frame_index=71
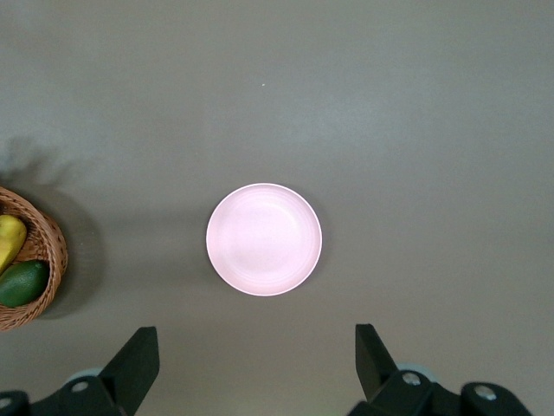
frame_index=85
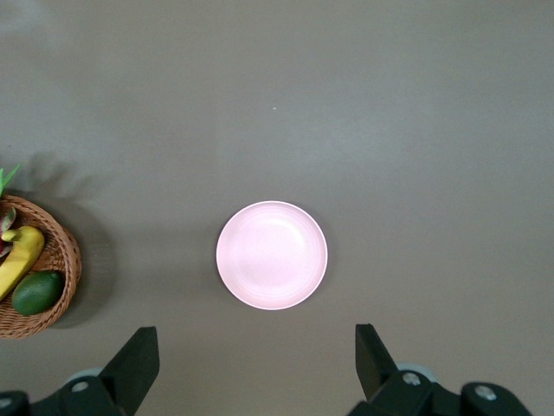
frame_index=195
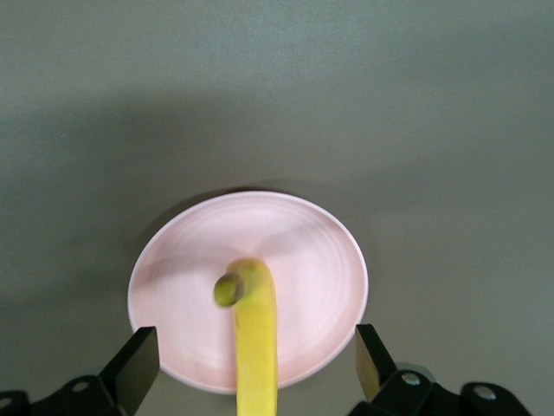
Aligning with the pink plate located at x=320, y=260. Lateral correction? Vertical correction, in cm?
Just 4.7cm right and 0.3cm up.
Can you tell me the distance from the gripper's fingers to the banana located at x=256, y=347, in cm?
The gap is 9.4cm.
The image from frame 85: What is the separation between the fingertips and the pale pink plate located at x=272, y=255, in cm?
Around 44.4cm, I'd say.
